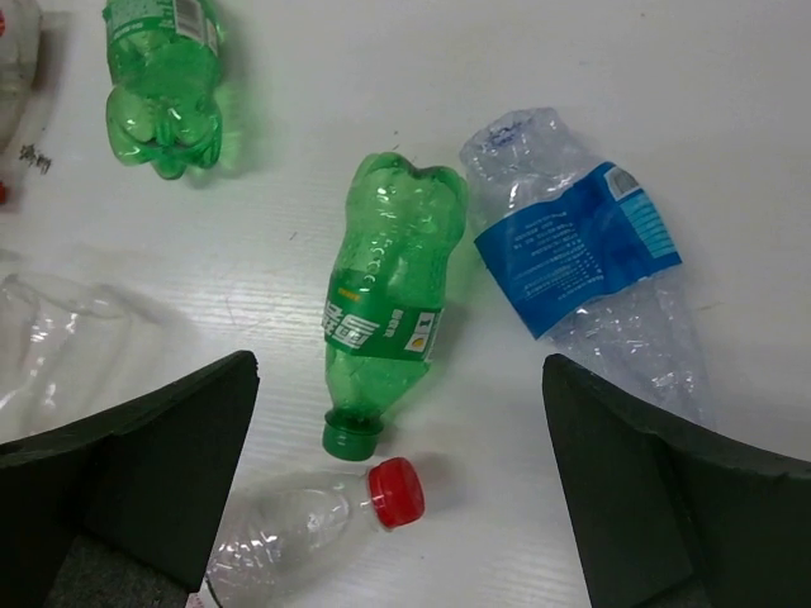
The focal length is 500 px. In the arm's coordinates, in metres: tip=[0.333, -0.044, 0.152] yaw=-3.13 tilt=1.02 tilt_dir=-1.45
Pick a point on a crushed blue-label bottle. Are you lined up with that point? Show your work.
Crushed blue-label bottle: pixel (583, 253)
Going straight down, the gripper lands at: (448, 367)
Offset right in the image ≈ 0.070 m
Offset up in the image ≈ 0.054 m
Image right, in the arm's axes = (cos(yaw), sin(yaw)) = (cos(-3.13), sin(-3.13)) = (-1.000, -0.012)
Image up, in the arm's axes = (-sin(yaw), cos(yaw)) = (0.012, -1.000)
Move = offset right × image right + offset up × image up = 0.070 × (-1.000, -0.012) + 0.054 × (0.012, -1.000) = (-0.069, -0.055) m
New position = tip + move = (0.333, -0.044) + (-0.069, -0.055) = (0.264, -0.099) m
Length of the move = √((-0.069)² + (-0.055)²) = 0.088 m
Lined up (within 0.02 m)? 0.088 ≥ 0.02, so no
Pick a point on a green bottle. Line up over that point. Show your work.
Green bottle: pixel (385, 284)
Going straight down, the gripper lands at: (448, 367)
Offset right in the image ≈ -0.023 m
Offset up in the image ≈ 0.038 m
Image right, in the arm's axes = (cos(yaw), sin(yaw)) = (cos(-3.13), sin(-3.13)) = (-1.000, -0.012)
Image up, in the arm's axes = (-sin(yaw), cos(yaw)) = (0.012, -1.000)
Move = offset right × image right + offset up × image up = -0.023 × (-1.000, -0.012) + 0.038 × (0.012, -1.000) = (0.023, -0.038) m
New position = tip + move = (0.333, -0.044) + (0.023, -0.038) = (0.356, -0.082) m
Length of the move = √(0.023² + (-0.038)²) = 0.044 m
Lined up already (within 0.02 m)? 0.044 ≥ 0.02, so no
